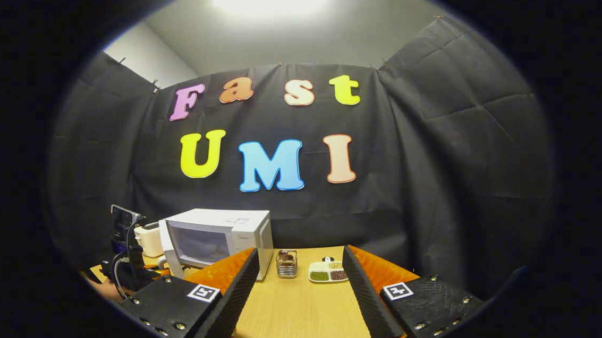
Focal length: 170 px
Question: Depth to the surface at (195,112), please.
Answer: I'd estimate 36.2 in.

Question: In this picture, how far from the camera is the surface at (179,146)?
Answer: About 34.5 in.

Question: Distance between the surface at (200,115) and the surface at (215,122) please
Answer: Roughly 5.8 in in a straight line.

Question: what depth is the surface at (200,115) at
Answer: 36.1 in from the camera.

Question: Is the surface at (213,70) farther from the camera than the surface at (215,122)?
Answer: Yes

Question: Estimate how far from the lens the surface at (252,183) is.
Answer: Around 34.3 in.

